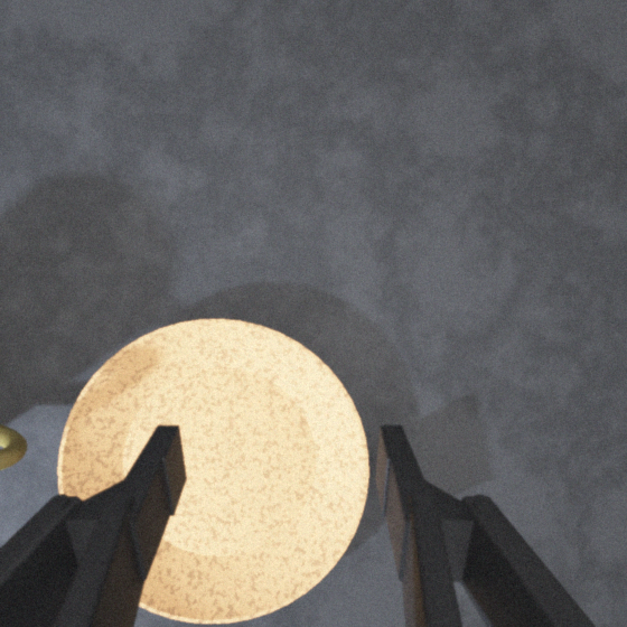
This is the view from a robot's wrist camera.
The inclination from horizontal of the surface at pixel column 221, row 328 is 37°.
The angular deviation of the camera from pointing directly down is 3°.
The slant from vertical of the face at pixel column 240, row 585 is 60°.
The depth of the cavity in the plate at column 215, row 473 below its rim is 0.017 metres.
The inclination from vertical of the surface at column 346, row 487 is 58°.
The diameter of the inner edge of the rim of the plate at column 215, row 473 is 0.172 metres.
